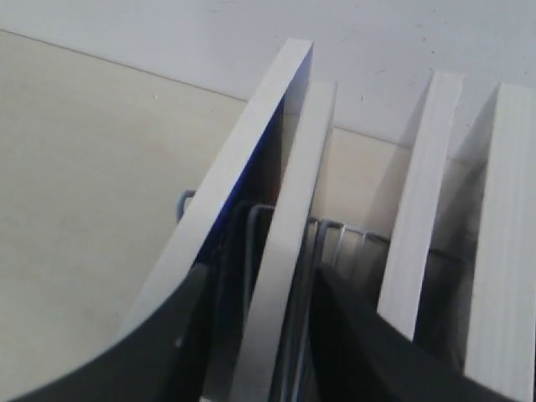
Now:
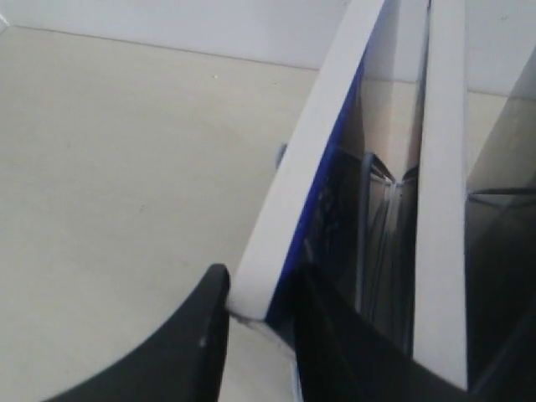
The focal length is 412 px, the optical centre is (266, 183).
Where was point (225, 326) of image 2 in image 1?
on the gripper
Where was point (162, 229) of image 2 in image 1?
[84, 244]
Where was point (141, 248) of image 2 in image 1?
[59, 261]
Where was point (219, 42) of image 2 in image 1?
[163, 64]
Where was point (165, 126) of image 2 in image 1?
[100, 140]
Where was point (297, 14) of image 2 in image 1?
[237, 52]
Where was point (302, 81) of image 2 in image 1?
[239, 112]
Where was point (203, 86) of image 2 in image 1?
[143, 105]
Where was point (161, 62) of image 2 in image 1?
[103, 75]
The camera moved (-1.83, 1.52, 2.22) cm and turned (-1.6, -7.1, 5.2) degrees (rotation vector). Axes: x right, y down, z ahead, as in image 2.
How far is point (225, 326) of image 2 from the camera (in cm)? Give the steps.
Same point in image 1: it moves with the camera, so can't triangulate
Depth ≈ 10.3 cm
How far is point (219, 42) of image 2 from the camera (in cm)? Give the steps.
Same point in image 1: (163, 64)
Lens distortion: small
Corrected for the turn = (163, 64) rotated by (1.6, 7.1, -5.2) degrees = (205, 62)
Disparity in y = 62 − 42 = 20 px
Pixels from centre = 62 − 183 = -121 px
Depth = (focal length × move down − pixels from centre × move ahead) ÷ disparity = (412 × 1.52 − (-121) × 2.22) ÷ 20 = (626.24 − (-268.62)) ÷ 20 = 894.86 ÷ 20 = 44.7 cm
